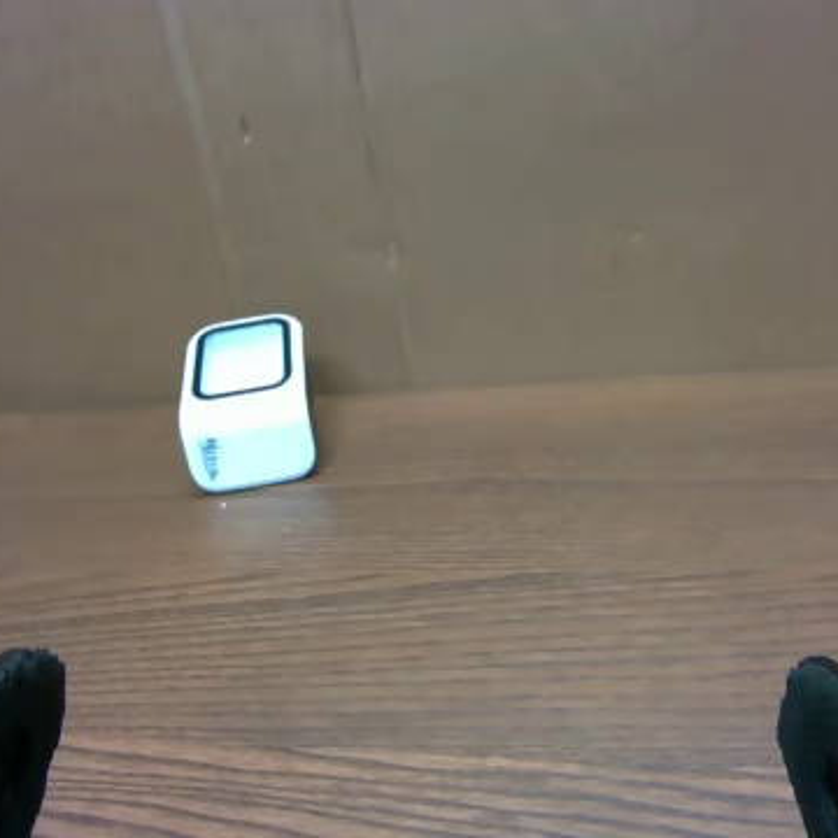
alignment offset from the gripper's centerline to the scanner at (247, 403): left by 0.121 meters and down by 0.131 meters
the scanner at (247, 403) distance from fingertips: 0.430 meters
